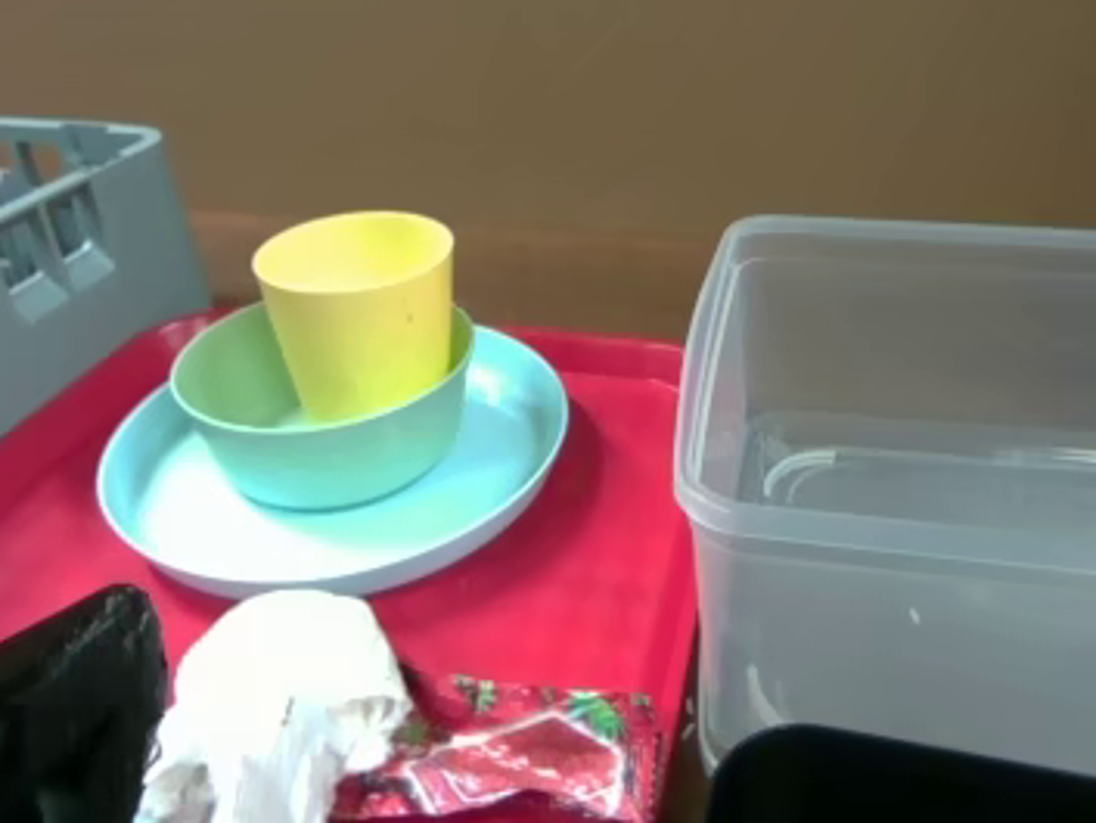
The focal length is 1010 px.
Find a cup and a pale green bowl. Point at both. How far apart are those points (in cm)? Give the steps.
Cup: pixel (355, 271), depth ≈ 39.8 cm
Pale green bowl: pixel (305, 467), depth ≈ 36.1 cm
Offset across the image ≈ 7.0 cm
Depth offset = 39.8 - 36.1 = 3.7 cm
Straight-line distance = √(offset across the image² + depth offset²) = √(7.0² + 3.7²) = 7.9 cm
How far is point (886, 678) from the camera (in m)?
0.267
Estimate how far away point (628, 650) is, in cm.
32.7
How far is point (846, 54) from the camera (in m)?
0.572
